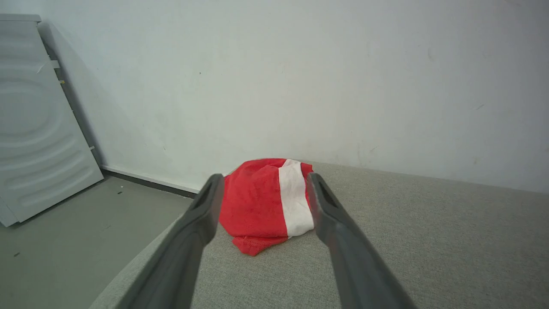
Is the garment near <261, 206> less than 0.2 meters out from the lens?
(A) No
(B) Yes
(A)
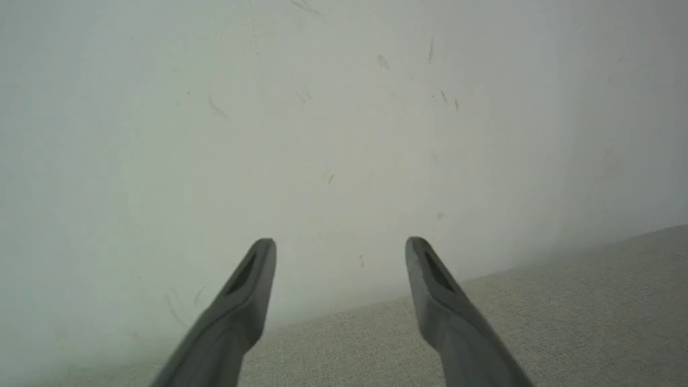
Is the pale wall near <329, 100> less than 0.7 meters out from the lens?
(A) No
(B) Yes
(B)
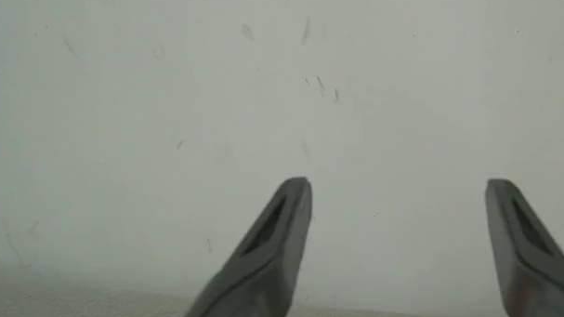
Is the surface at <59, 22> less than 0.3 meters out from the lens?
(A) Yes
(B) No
(B)
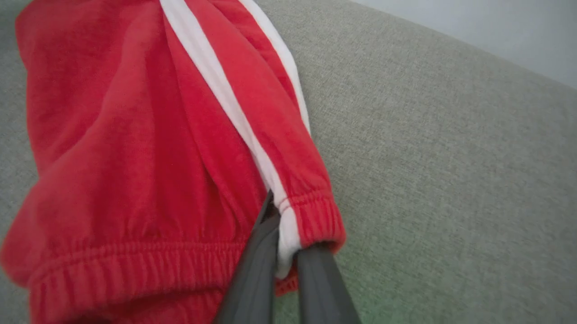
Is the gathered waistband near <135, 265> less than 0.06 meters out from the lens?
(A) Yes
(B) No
(B)
